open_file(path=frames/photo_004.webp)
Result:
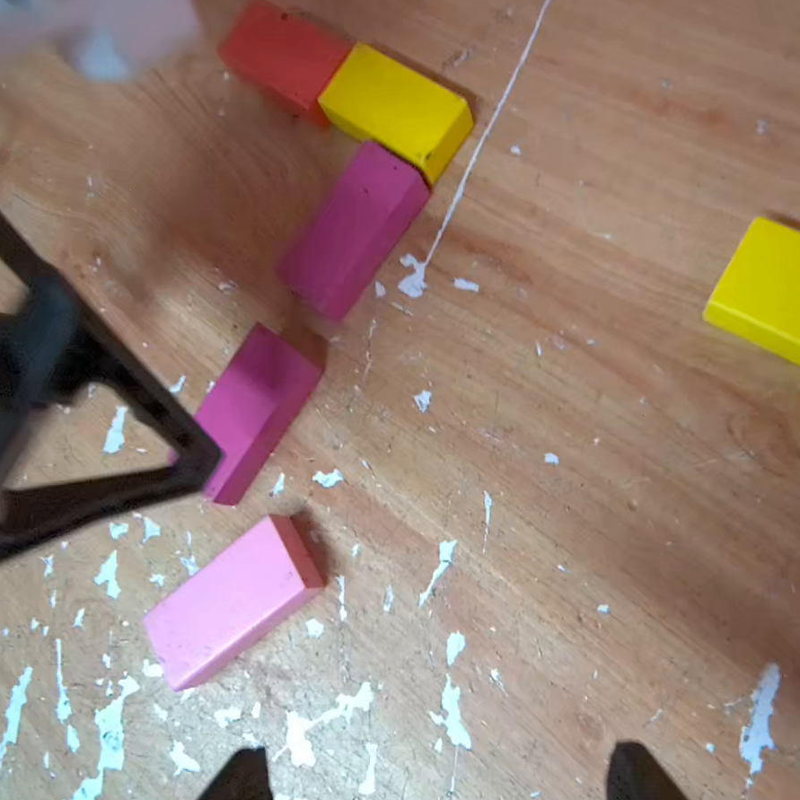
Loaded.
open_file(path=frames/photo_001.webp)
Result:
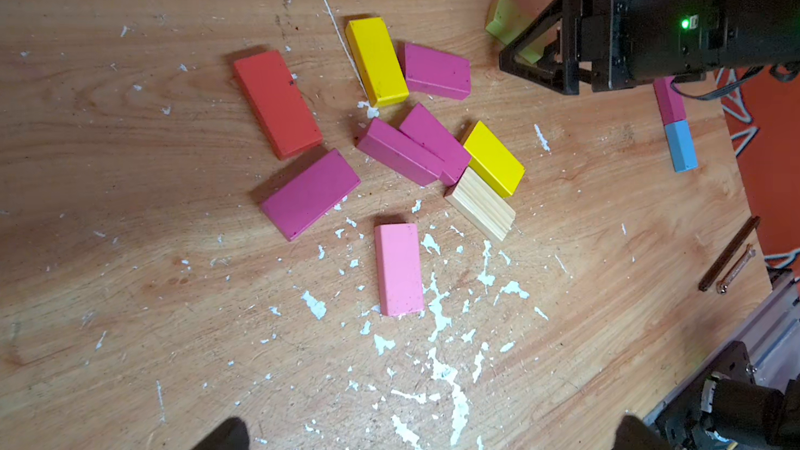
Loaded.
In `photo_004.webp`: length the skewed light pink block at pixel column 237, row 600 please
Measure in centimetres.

About 6.7 cm

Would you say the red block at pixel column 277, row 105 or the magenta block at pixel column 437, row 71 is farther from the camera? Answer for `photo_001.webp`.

The magenta block

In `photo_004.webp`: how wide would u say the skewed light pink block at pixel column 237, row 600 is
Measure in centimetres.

About 3.2 cm

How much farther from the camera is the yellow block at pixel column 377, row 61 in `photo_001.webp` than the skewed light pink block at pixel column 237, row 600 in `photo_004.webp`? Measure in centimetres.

5.3 cm

